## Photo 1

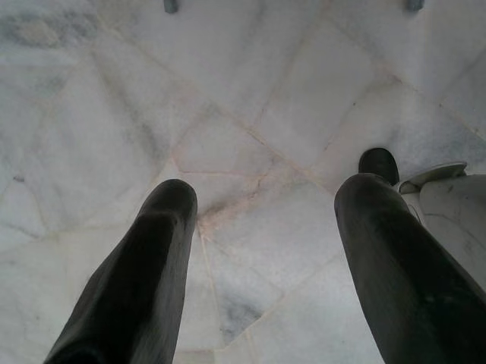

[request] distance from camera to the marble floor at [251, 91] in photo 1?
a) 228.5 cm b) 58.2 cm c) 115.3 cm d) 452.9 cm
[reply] b) 58.2 cm
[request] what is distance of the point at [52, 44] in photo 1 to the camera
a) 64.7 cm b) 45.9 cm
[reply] a) 64.7 cm
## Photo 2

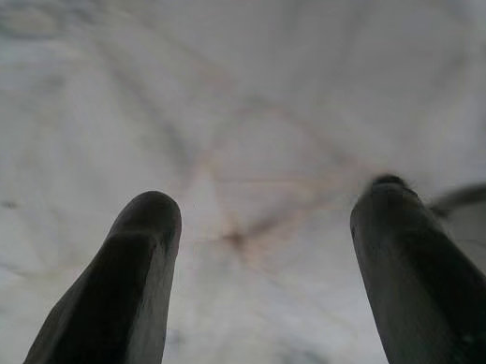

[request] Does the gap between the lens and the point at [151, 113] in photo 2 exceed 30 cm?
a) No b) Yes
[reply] b) Yes
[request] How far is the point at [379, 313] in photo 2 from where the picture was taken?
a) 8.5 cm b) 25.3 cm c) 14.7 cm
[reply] a) 8.5 cm
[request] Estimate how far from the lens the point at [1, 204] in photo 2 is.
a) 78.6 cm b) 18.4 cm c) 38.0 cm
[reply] a) 78.6 cm
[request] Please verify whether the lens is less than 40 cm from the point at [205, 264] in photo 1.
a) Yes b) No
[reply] b) No
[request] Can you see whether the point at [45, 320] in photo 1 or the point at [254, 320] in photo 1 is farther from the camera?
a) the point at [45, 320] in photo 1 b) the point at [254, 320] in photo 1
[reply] a) the point at [45, 320] in photo 1
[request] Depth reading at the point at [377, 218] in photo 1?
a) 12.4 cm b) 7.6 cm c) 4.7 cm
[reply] b) 7.6 cm
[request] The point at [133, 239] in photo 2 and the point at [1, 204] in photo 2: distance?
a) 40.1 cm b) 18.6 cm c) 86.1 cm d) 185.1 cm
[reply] c) 86.1 cm
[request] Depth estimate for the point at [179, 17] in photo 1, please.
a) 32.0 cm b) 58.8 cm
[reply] b) 58.8 cm
